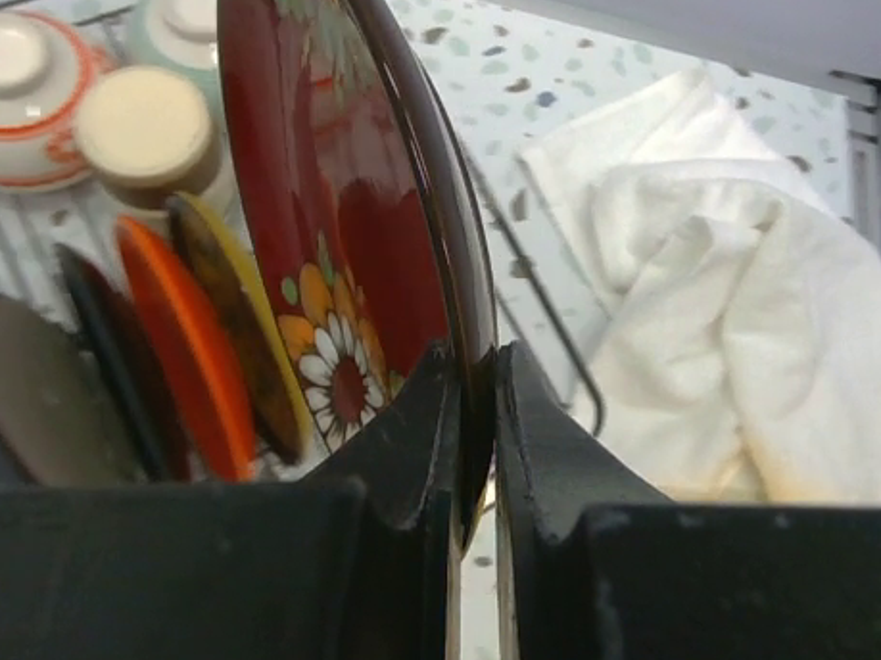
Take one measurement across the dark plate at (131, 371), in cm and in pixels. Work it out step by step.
True size ≈ 2.1 cm
Edge pixels: (101, 371), (150, 349)
Size in the image = √((150 − 101)² + (371 − 349)²) = 54 px
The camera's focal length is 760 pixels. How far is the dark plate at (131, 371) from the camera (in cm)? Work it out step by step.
Depth = focal length × true size ÷ size in the image = 760 × 2.1 ÷ 54 = 29.6 cm
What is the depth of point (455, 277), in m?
0.114
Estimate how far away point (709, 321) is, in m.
0.484
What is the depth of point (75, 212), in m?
0.462
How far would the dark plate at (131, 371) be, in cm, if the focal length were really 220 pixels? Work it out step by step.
Depth = focal length × true size ÷ size in the image = 220 × 2.1 ÷ 54 = 8.6 cm
